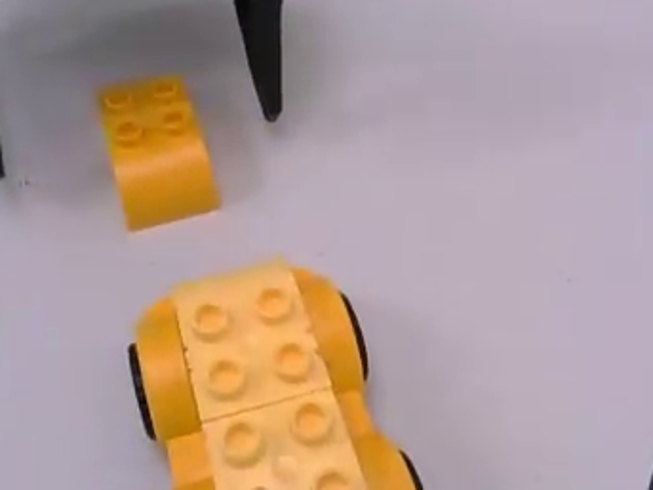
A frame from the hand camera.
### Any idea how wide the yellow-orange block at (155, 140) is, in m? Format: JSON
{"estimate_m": 0.030}

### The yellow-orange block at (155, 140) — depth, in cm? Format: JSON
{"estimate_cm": 24.9}

